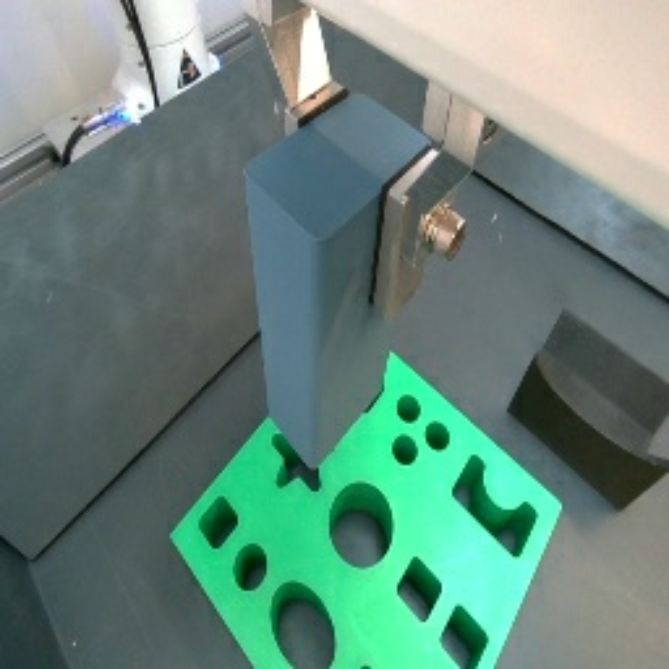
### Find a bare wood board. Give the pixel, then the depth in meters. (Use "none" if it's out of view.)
none

### Point to a green board, then give the depth in meters. (Use "none" if it's out of view.)
(236, 518), 0.369 metres

